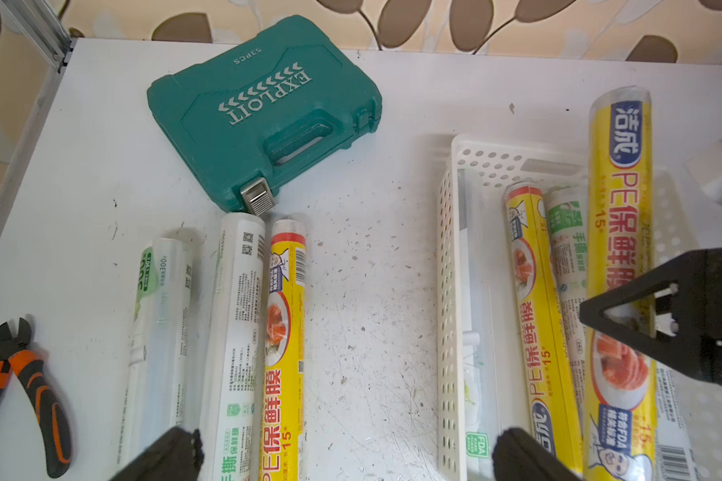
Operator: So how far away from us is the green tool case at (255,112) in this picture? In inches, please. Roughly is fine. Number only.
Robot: 15
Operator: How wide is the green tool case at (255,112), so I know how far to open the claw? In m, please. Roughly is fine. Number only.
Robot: 0.24
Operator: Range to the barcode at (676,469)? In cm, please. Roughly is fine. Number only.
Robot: 28
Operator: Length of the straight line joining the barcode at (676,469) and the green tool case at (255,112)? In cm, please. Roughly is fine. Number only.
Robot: 54
